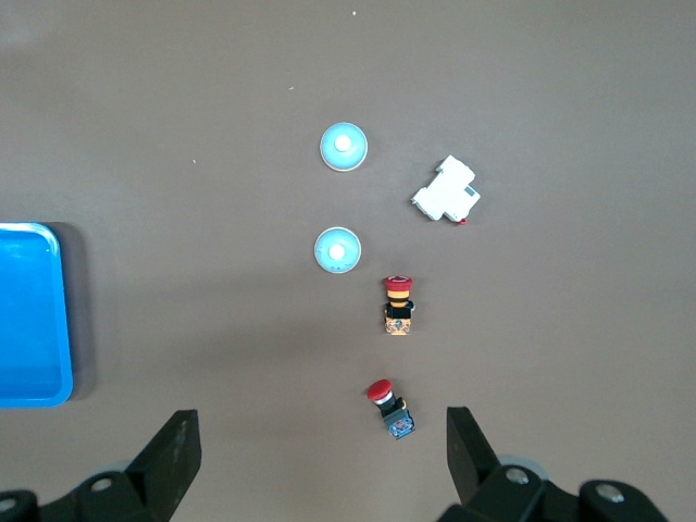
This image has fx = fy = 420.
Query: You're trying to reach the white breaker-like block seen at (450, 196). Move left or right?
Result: right
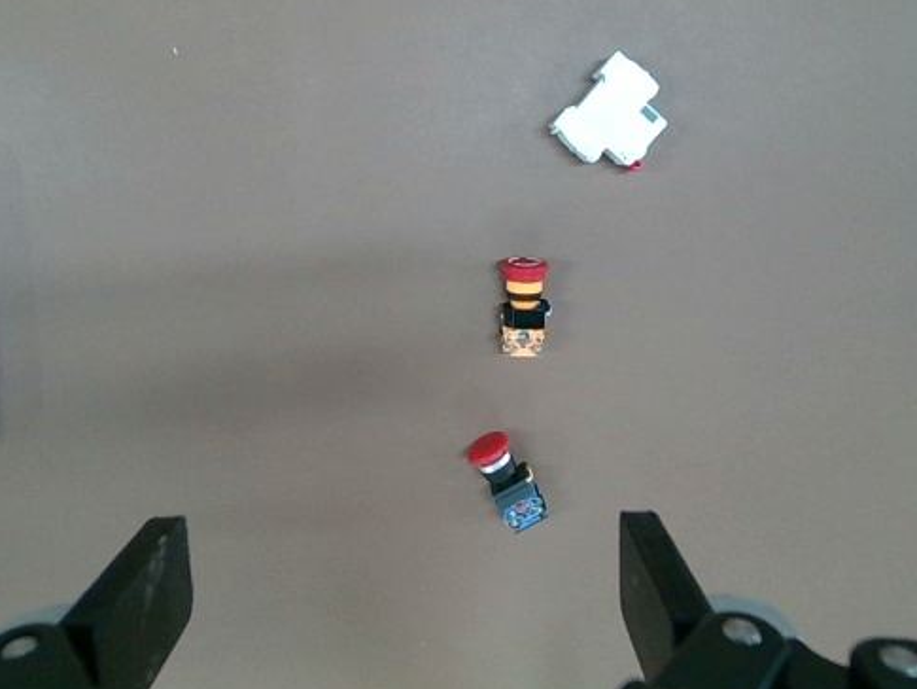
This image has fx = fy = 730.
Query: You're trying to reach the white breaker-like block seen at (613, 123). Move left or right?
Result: right
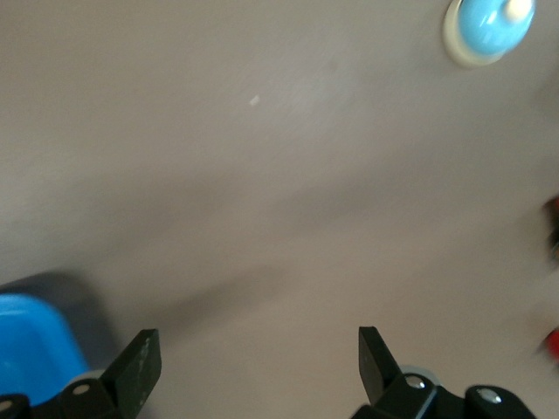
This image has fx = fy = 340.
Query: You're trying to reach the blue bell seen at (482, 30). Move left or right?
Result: right
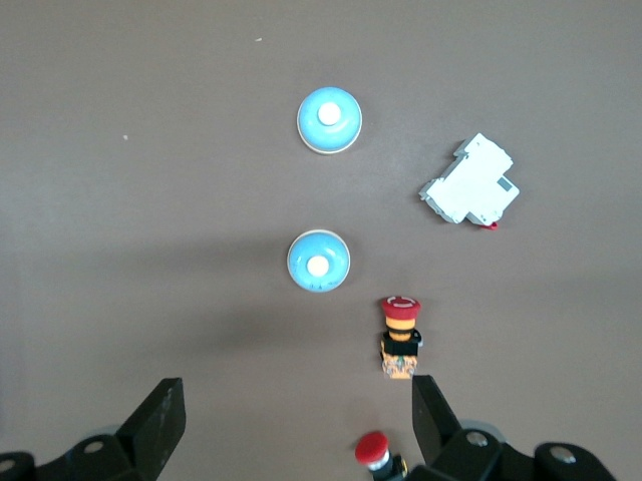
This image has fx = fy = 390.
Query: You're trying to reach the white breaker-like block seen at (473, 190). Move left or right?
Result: right
